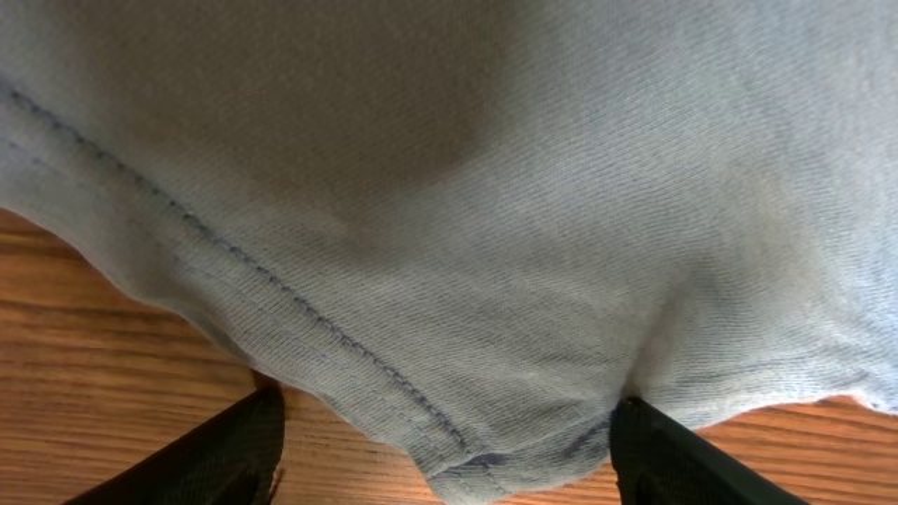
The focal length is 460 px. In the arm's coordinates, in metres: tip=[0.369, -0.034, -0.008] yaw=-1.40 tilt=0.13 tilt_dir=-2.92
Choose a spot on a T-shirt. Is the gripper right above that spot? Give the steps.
T-shirt: pixel (497, 209)
Going straight down, the gripper lands at: (446, 408)
Gap right in the picture ≈ 0.007 m
Gap up in the picture ≈ 0.047 m
Picture right, in the arm's axes = (cos(yaw), sin(yaw)) = (cos(-1.40), sin(-1.40)) = (0.170, -0.985)
Picture up, in the arm's axes = (-sin(yaw), cos(yaw)) = (0.985, 0.170)
Move = gap right × picture right + gap up × picture up = 0.007 × (0.170, -0.985) + 0.047 × (0.985, 0.170) = (0.047, 0.001) m
Goal = tip + move = (0.369, -0.034) + (0.047, 0.001) = (0.416, -0.033) m
Distance to move = √(0.047² + 0.001²) = 0.047 m
Lined up (within 0.02 m)? 0.047 ≥ 0.02, so no
